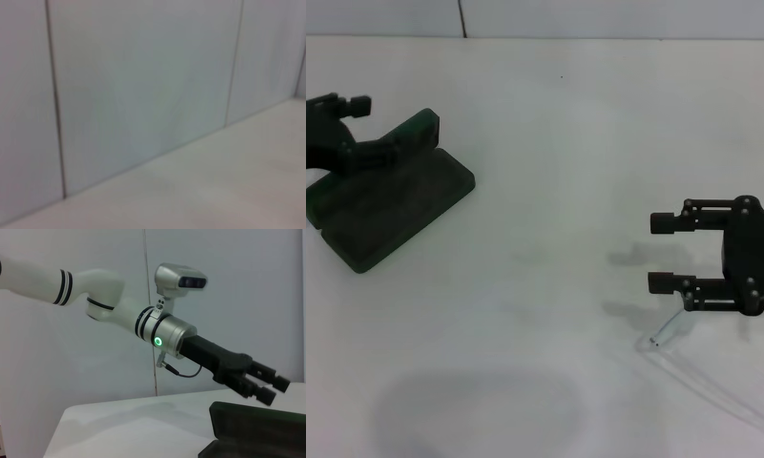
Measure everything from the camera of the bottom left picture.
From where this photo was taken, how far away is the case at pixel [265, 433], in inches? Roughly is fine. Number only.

20

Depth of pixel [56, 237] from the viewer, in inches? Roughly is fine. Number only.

27

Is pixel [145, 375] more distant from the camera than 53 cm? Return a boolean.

true

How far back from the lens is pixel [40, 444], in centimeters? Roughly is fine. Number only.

80

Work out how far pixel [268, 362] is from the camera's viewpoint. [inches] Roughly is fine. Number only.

32

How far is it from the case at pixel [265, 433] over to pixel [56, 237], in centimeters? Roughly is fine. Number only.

56

